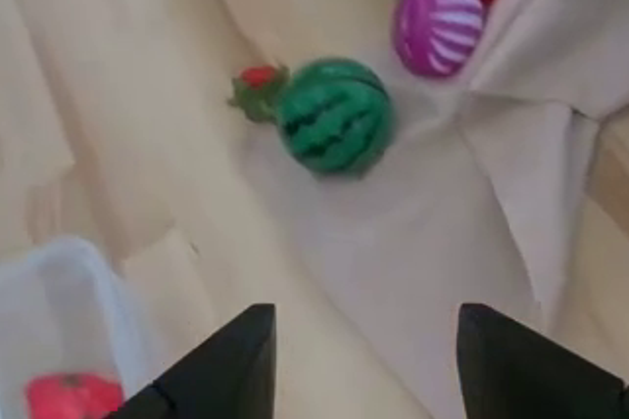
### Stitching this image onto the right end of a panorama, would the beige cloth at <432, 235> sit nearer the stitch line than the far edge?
no

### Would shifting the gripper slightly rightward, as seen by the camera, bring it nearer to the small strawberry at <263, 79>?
no

